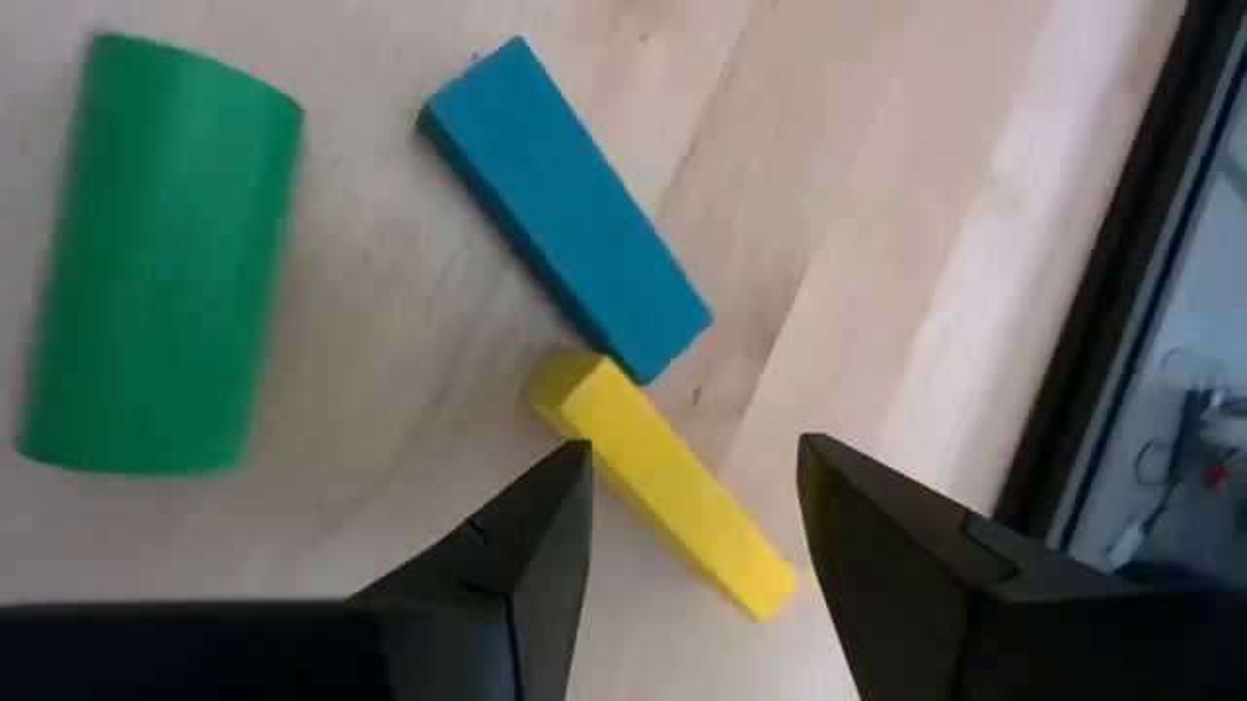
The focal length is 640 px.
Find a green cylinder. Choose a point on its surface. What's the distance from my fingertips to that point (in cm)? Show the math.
Where the fingertips would meet: pixel (692, 461), depth ≈ 10.9 cm
Green cylinder: pixel (184, 137), depth ≈ 8.9 cm
Forward = object depth − fingertip depth = 8.9 − 10.9 = -2.0 cm
Right of the fingertips ≈ -7.4 cm
Down from the fingertips ≈ -4.9 cm
Total distance = √(forward² + right² + down²) = √((-2.0)² + (-7.4)² + (-4.9)²) = 9.1 cm
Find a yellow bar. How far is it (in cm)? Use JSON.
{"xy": [587, 398], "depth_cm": 12.3}
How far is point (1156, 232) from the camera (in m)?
0.211
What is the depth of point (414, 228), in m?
0.129
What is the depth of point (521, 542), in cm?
6.9
